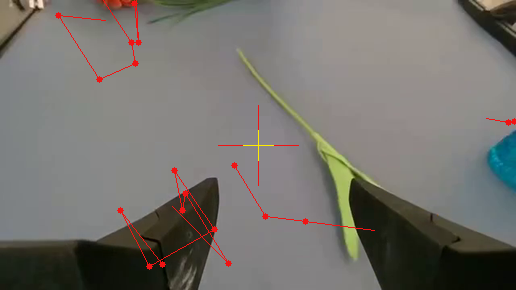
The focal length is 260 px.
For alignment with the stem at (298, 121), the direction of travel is right.
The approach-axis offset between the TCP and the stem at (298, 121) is 19 cm.
